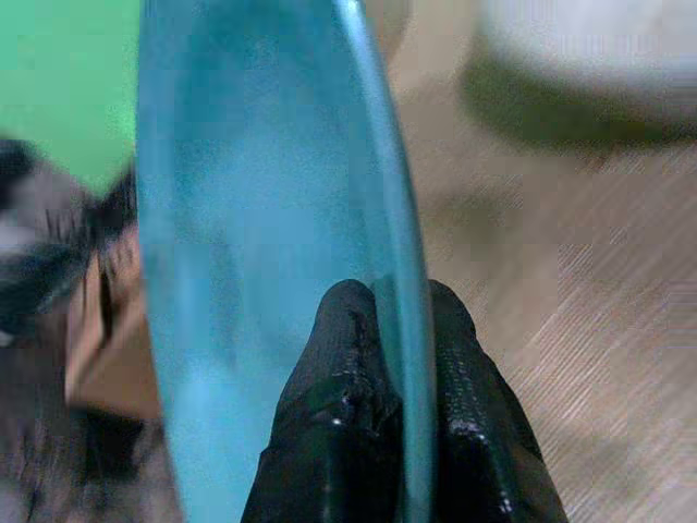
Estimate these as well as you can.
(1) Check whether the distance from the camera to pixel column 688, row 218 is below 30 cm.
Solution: Yes.
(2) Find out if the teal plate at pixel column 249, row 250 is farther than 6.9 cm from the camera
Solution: Yes.
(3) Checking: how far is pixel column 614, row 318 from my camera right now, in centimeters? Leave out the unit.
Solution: 14.2
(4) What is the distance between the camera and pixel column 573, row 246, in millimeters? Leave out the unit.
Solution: 160
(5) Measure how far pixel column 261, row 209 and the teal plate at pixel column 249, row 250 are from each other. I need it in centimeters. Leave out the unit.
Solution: 2.3
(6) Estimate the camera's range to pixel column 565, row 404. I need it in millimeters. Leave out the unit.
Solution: 139
